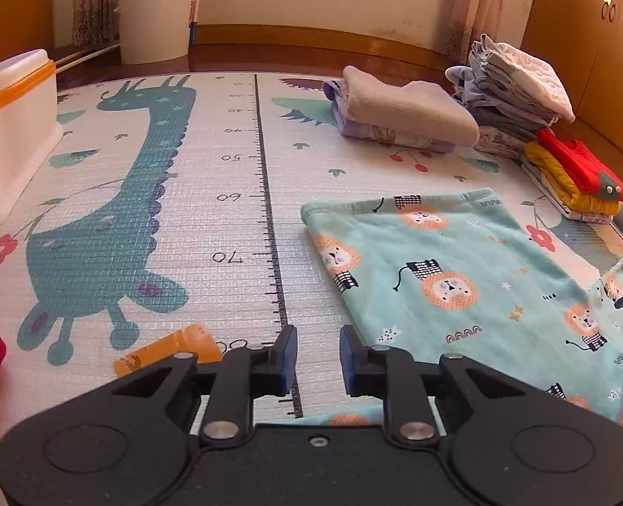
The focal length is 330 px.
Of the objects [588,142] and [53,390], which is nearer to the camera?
[53,390]

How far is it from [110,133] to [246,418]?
617mm

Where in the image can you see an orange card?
(170,351)

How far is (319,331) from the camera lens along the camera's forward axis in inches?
10.79

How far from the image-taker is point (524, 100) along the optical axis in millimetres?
541

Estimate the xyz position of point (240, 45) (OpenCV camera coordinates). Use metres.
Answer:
(-0.322, -0.931, 1.251)

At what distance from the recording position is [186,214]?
14.20 inches

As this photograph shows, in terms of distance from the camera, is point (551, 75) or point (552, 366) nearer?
point (552, 366)

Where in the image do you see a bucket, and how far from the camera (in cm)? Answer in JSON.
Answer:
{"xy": [154, 14], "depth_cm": 85.7}

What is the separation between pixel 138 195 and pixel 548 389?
20.04 inches

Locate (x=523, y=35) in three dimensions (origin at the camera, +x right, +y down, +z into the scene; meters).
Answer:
(1.212, -1.265, 1.308)

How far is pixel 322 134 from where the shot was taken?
1.841ft

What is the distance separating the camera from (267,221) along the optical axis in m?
0.370

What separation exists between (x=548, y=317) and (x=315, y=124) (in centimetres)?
50.1

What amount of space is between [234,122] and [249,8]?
1.073m

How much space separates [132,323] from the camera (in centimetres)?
25.1

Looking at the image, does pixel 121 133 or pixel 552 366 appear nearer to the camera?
pixel 552 366

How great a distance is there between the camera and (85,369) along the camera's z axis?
21.1cm

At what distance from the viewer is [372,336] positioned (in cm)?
26.0
